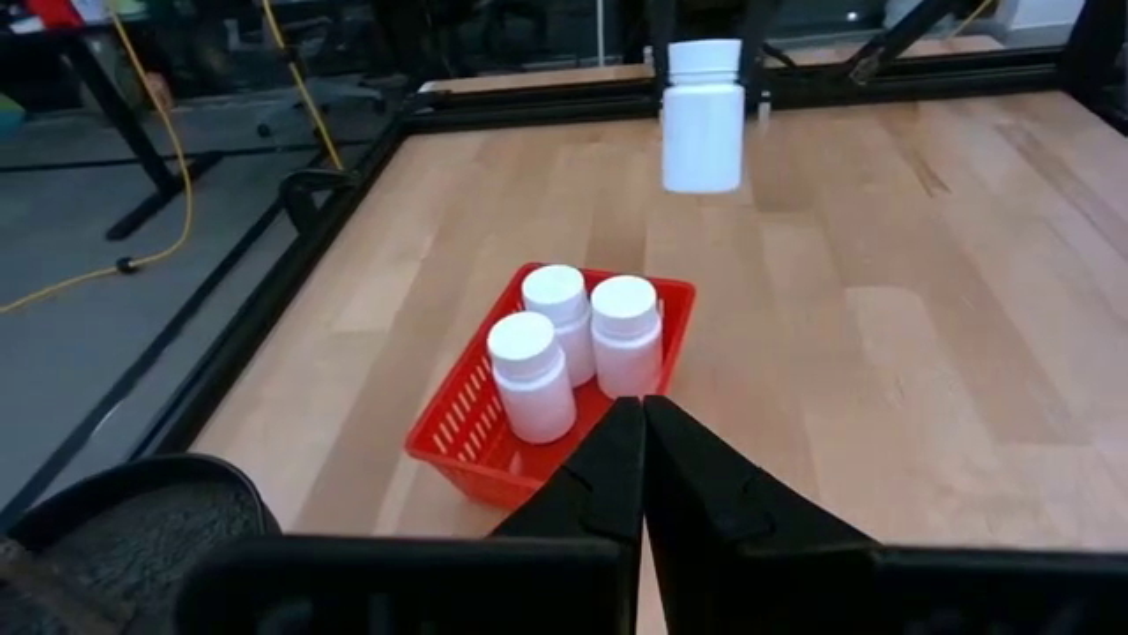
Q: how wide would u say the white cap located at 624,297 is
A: About 0.035 m across.
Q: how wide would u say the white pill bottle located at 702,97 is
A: About 0.040 m across.
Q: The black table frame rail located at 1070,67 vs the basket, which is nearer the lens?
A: The basket is closer to the camera.
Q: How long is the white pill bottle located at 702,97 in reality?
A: That's around 0.072 m.
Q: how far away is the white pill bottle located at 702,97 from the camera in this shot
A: Roughly 0.278 m.
